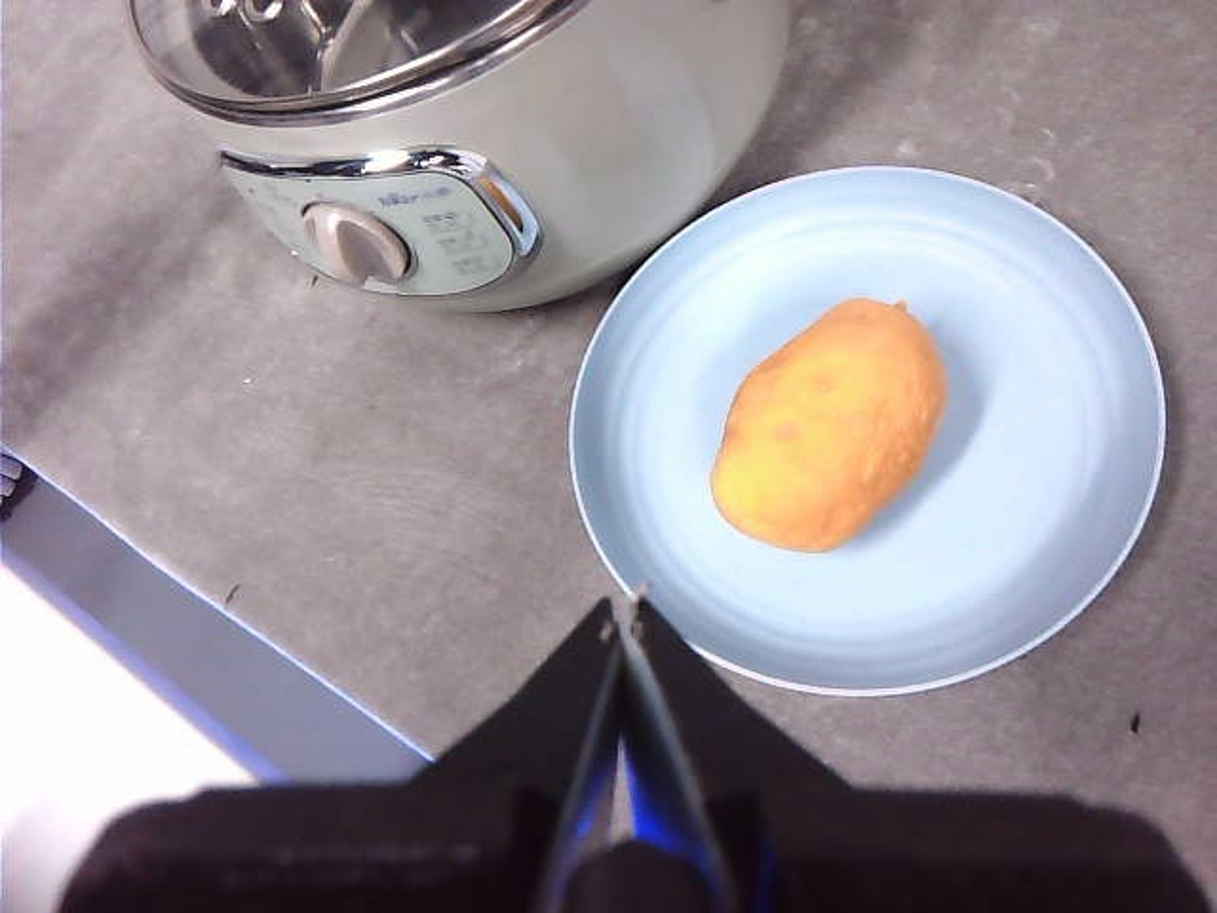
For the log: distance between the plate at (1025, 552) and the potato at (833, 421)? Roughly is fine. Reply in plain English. The vector from the plate at (1025, 552) to the potato at (833, 421) has a length of 8 centimeters.
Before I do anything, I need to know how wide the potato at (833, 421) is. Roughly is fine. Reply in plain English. The real-world width of the potato at (833, 421) is close to 6 centimeters.
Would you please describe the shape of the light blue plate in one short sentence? The plate is round.
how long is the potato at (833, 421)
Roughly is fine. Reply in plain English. Judging from the image, the potato at (833, 421) is about 9 centimeters long.
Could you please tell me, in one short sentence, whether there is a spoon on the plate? No, there is no spoon on the plate.
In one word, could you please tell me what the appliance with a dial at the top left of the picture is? Cooker
